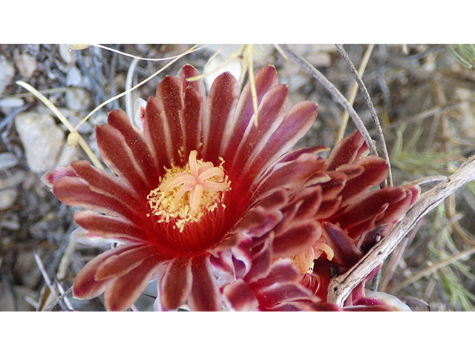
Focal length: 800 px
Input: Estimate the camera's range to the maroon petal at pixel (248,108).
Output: 3.6 inches
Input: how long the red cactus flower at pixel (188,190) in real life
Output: 1.4 inches
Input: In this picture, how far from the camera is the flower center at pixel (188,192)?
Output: 3.6 inches
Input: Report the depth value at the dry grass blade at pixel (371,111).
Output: 3.7 inches
